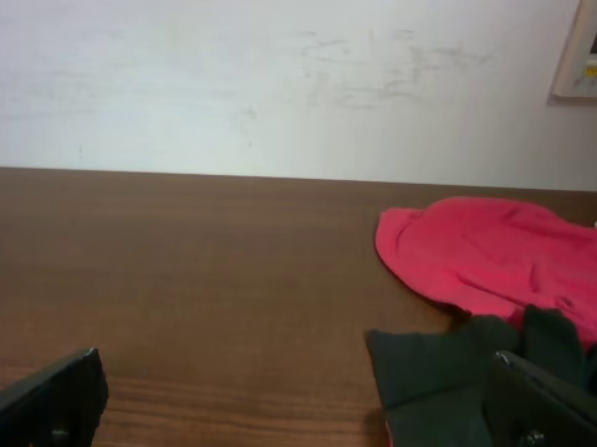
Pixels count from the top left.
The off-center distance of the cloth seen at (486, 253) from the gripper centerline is 212 mm right.
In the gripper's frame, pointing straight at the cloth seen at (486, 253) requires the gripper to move down.
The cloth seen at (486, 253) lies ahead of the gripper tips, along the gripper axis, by 320 mm.
